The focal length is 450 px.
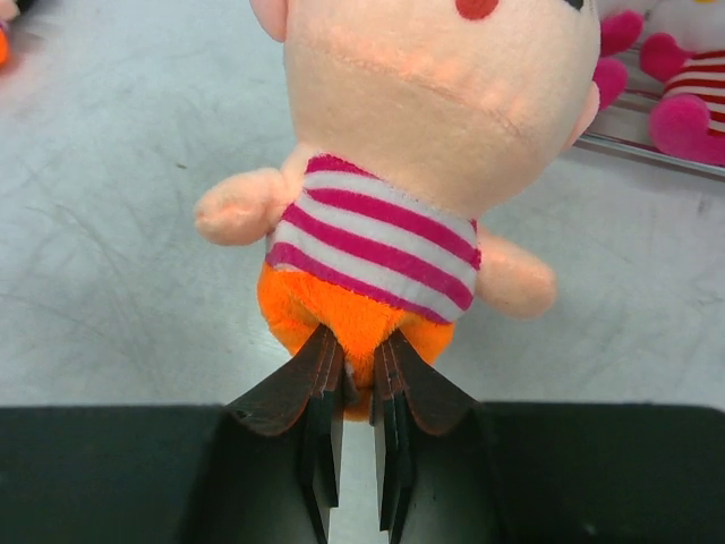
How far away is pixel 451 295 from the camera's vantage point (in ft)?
0.424

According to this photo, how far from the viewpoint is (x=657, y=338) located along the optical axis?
0.350 m

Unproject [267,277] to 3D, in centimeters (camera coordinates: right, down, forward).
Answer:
(-2.8, 0.2, 13.4)

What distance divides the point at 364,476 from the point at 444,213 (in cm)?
26.2

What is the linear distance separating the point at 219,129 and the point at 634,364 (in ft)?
1.407

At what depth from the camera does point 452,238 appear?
0.126m

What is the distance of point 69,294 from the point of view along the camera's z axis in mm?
392

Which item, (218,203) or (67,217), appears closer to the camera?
(218,203)

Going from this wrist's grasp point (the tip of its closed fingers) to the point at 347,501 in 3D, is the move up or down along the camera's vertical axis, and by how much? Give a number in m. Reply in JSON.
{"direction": "down", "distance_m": 0.148}

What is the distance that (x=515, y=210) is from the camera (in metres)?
0.398

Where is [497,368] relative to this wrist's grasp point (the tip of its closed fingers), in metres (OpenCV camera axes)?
(0.111, 0.058, 0.200)

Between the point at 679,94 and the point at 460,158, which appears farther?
the point at 679,94

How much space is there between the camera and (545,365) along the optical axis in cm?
34.8

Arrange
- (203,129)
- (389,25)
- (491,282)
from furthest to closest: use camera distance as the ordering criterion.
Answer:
1. (203,129)
2. (491,282)
3. (389,25)

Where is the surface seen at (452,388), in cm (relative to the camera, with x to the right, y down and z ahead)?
(1.8, 2.3, 8.7)

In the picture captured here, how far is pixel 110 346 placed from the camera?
0.373 meters

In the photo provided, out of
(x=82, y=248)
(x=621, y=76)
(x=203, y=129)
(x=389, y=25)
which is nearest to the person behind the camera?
(x=389, y=25)

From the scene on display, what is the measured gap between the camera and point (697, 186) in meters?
0.397

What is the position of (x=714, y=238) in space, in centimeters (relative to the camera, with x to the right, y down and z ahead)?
(30.4, -2.7, 37.8)

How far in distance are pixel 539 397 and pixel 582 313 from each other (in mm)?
79

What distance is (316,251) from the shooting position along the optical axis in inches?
4.83

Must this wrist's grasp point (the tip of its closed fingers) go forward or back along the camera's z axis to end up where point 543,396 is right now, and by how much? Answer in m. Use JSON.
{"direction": "forward", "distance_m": 0.190}

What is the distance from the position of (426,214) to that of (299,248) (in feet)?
0.119

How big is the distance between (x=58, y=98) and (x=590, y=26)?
541mm

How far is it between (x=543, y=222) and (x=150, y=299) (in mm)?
351

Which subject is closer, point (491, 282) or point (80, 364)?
point (491, 282)

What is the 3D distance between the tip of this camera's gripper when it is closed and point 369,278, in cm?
3.5
